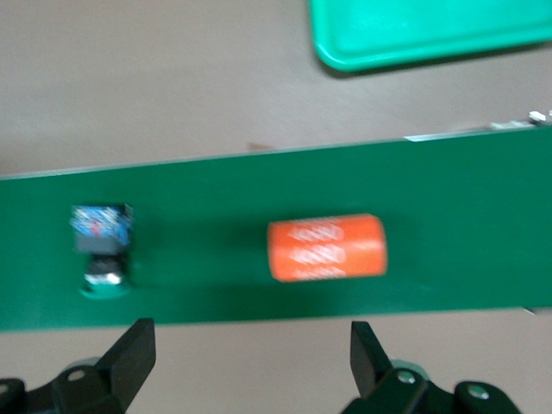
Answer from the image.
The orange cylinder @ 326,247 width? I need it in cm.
4.2

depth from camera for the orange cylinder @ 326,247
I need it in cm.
22.8

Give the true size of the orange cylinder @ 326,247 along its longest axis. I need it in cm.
8.1

